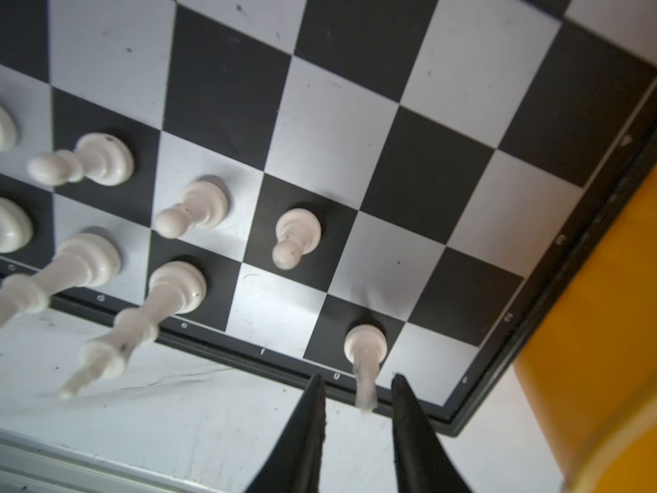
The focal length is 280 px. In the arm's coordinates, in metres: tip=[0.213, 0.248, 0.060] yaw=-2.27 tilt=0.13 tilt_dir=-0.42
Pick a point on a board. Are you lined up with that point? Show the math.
Board: pixel (403, 141)
Where the gripper would land: (353, 382)
Gap right in the image: about 0.016 m
Gap up in the image: about 0.076 m
Image right, in the arm's axes = (cos(yaw), sin(yaw)) = (cos(-2.27), sin(-2.27)) = (-0.644, -0.765)
Image up, in the arm's axes = (-sin(yaw), cos(yaw)) = (0.765, -0.644)
Move = gap right * image right + gap up * image up = 0.016 * (-0.644, -0.765) + 0.076 * (0.765, -0.644) = (0.048, -0.061) m
New position = tip + move = (0.213, 0.248) + (0.048, -0.061) = (0.261, 0.187) m
Length of the move = sqrt(0.048^2 + (-0.061)^2) = 0.078 m
Lined up (within 0.02 m)? 0.078 >= 0.02, so no
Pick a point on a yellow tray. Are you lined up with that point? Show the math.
Yellow tray: pixel (655, 299)
Where the gripper would land: (353, 382)
Gap right in the image: about 0.088 m
Gap up in the image: about 0.036 m
Image right, in the arm's axes = (cos(yaw), sin(yaw)) = (cos(-2.27), sin(-2.27)) = (-0.644, -0.765)
Image up, in the arm's axes = (-sin(yaw), cos(yaw)) = (0.765, -0.644)
Move = gap right * image right + gap up * image up = 0.088 * (-0.644, -0.765) + 0.036 * (0.765, -0.644) = (-0.029, -0.091) m
New position = tip + move = (0.213, 0.248) + (-0.029, -0.091) = (0.184, 0.157) m
Length of the move = sqrt((-0.029)^2 + (-0.091)^2) = 0.096 m
Lined up (within 0.02 m)? 0.096 >= 0.02, so no
